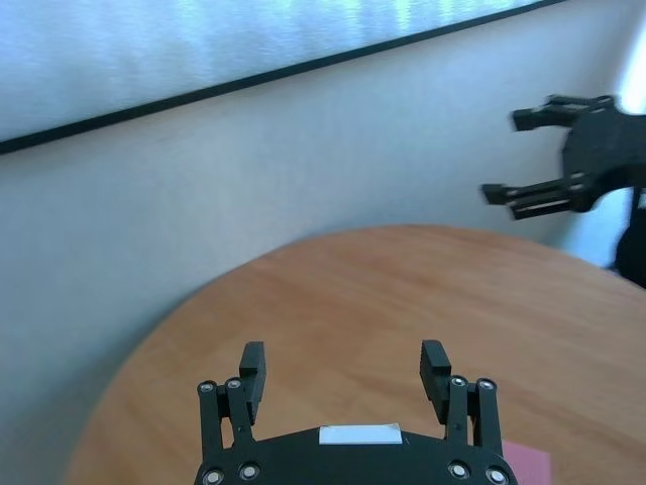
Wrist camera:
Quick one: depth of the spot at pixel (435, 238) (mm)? The camera is separated from the spot at pixel (435, 238) by 562mm.
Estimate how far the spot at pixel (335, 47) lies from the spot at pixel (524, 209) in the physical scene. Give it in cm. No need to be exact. The actual distance between the spot at pixel (524, 209) and the spot at pixel (335, 47) is close to 35cm.
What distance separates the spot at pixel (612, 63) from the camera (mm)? The spot at pixel (612, 63) lies at roughly 977mm from the camera.
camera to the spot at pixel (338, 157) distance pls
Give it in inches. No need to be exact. The distance between the lens and the spot at pixel (338, 157) is 24in.
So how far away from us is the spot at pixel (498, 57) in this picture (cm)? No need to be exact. In camera coordinates, the spot at pixel (498, 57) has a depth of 73cm.
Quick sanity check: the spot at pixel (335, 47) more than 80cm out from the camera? no
